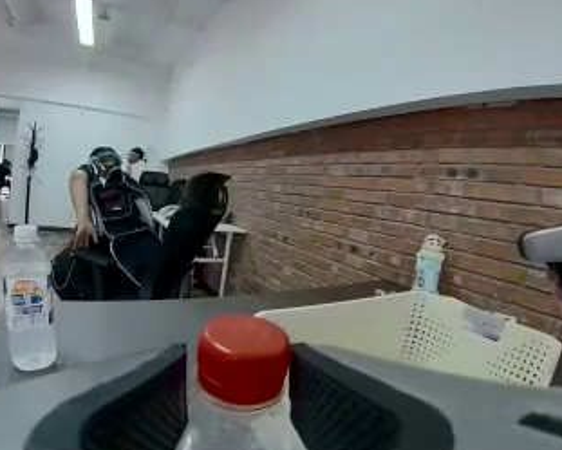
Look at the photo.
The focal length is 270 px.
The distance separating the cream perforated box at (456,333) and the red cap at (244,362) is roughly 47 cm.
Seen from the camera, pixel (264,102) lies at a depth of 169 cm.
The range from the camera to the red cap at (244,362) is 9 cm.
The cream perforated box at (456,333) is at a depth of 41 cm.
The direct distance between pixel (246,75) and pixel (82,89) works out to 338 cm.
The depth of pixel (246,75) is 192 cm.
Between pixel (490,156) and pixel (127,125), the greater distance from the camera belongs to pixel (127,125).
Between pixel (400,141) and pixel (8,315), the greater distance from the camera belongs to pixel (400,141).
